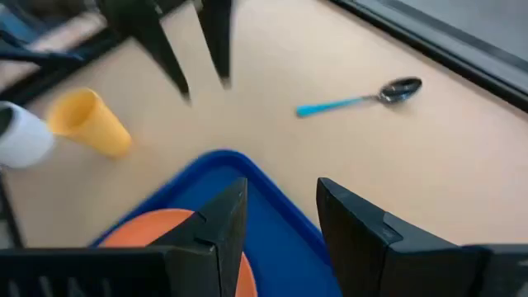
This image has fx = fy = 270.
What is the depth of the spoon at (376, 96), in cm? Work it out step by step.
Actual size ≈ 19.8 cm
Endpoints: (300, 117), (422, 84)
Size in the image = √((422 - 300)² + (117 - 84)²) = 126 px
Distance from the camera = focal length × actual size / size in the image = 270 × 19.8 / 126 = 42.4 cm
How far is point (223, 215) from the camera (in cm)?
7.2
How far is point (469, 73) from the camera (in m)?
0.450
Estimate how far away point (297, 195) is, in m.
0.403
